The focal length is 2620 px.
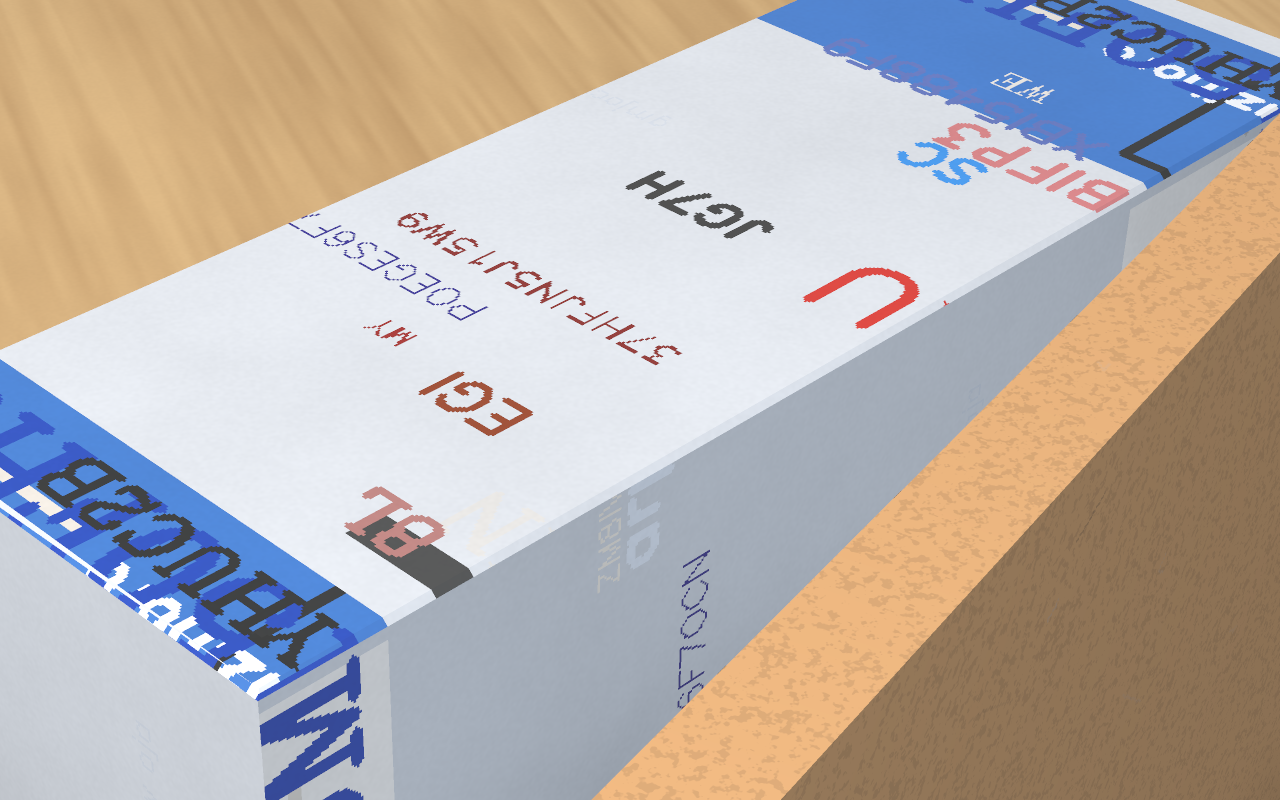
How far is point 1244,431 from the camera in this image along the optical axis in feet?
0.827

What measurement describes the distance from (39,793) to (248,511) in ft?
0.168

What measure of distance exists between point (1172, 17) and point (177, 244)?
0.183 meters

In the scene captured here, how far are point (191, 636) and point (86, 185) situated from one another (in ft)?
0.771

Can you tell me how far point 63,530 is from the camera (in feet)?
0.951

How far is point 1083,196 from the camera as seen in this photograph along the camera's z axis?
35.9 centimetres

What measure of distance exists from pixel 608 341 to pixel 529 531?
0.041 m

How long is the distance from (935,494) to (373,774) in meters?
0.100

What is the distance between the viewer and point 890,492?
0.345m

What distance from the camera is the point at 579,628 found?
305 millimetres

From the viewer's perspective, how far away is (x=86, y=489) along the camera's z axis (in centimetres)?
29.7

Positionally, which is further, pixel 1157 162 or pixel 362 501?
pixel 1157 162

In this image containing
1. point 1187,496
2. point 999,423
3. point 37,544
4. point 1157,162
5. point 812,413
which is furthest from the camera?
point 1157,162

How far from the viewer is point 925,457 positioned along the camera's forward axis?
34.8cm

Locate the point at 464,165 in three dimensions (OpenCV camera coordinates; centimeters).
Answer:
(-2.4, -3.2, 36.2)

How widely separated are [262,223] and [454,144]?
4.7 cm

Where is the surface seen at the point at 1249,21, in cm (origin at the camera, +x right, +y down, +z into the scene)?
(13.2, -8.2, 56.5)

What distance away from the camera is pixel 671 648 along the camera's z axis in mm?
321

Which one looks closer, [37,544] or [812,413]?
[37,544]

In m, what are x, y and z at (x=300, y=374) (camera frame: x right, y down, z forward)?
(-0.041, -0.003, 0.317)

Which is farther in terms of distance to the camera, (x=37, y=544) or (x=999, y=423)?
(x=37, y=544)

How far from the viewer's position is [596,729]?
0.316m

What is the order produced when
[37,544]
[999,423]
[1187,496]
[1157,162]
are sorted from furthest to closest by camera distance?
1. [1157,162]
2. [37,544]
3. [1187,496]
4. [999,423]
